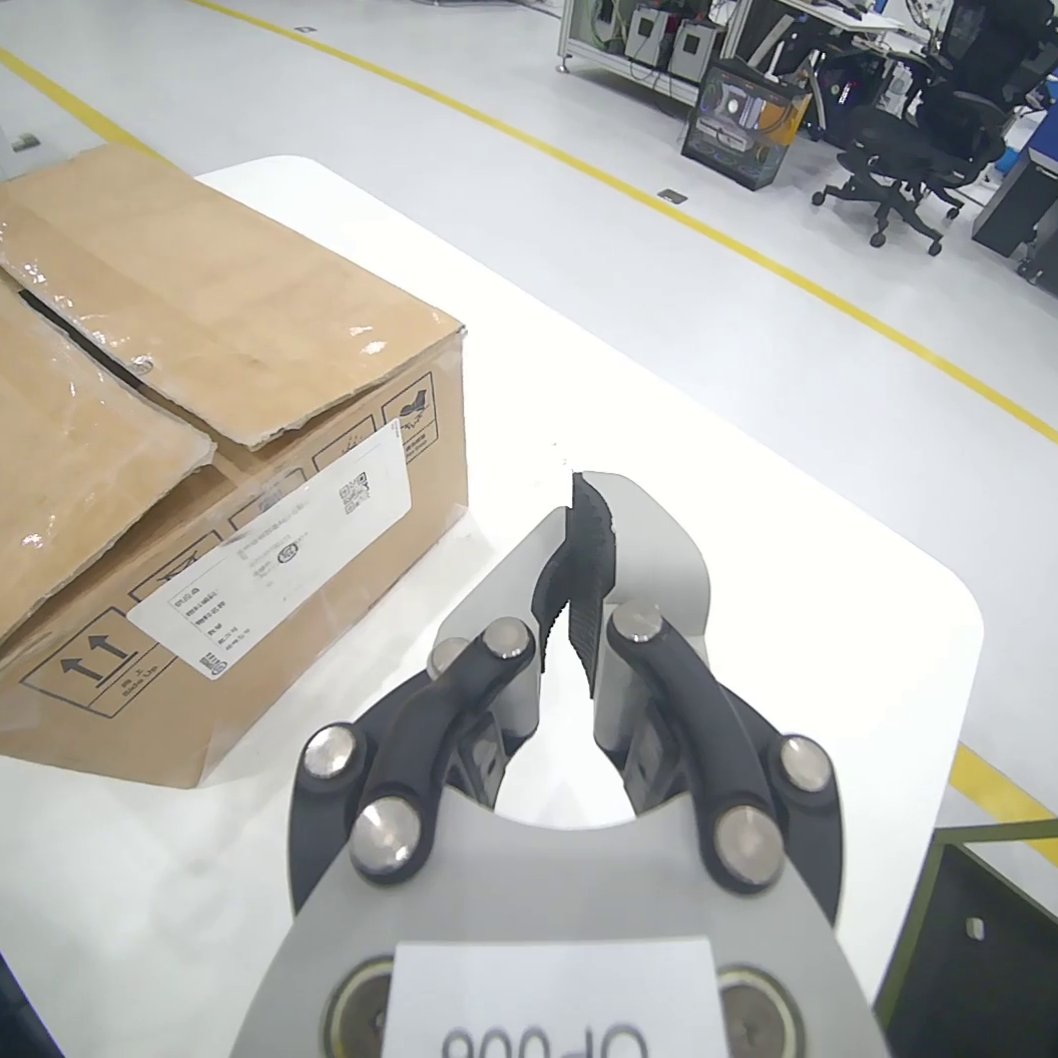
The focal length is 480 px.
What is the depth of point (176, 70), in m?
2.22
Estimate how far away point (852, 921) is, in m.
0.26
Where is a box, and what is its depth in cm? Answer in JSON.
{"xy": [183, 501], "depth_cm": 16.8}
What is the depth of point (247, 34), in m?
2.63
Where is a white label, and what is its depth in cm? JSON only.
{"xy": [215, 611], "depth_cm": 19.7}
